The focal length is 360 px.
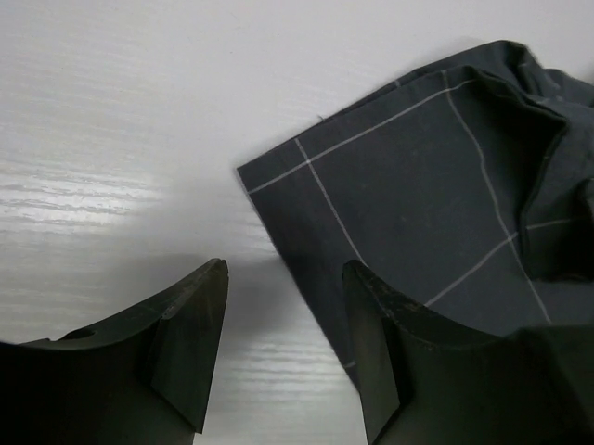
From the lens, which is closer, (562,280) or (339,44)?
(339,44)

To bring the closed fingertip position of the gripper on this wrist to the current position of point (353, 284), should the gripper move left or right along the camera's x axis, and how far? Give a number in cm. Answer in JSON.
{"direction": "right", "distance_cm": 2.5}

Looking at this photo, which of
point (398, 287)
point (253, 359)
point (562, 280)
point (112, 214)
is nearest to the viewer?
point (112, 214)

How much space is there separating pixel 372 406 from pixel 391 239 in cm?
8.9

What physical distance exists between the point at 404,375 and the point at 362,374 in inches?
1.99

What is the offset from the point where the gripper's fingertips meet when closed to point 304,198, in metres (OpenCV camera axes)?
(0.008, -0.029, 0.011)

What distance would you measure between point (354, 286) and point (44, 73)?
13.5 cm

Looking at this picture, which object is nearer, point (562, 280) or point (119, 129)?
point (119, 129)

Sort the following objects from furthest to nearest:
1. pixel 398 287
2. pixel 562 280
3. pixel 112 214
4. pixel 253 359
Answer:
pixel 562 280 → pixel 398 287 → pixel 253 359 → pixel 112 214

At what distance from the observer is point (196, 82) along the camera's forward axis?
14.9 cm

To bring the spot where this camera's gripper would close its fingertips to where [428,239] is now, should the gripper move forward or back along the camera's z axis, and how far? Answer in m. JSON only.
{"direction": "forward", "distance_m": 0.029}

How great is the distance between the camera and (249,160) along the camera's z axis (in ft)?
0.51

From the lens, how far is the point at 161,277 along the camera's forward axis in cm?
14.2

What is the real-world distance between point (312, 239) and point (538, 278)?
0.474ft

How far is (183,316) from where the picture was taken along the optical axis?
96 mm

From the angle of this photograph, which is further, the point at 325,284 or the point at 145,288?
the point at 325,284

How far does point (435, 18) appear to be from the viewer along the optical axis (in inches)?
7.58

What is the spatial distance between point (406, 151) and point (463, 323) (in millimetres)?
97

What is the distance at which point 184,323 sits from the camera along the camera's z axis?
0.10 m

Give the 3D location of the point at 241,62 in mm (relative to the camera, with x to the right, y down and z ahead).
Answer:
(-25, -72, 157)

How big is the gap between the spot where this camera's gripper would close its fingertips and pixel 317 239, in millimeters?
22

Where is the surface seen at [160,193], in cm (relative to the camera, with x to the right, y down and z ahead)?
(-5.5, -1.4, 14.2)

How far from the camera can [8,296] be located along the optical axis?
0.405ft

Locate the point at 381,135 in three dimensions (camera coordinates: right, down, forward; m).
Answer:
(0.038, -0.043, 0.168)

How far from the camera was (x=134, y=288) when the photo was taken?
139 millimetres

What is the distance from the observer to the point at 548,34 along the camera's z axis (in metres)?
0.22

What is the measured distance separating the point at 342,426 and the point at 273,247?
93mm
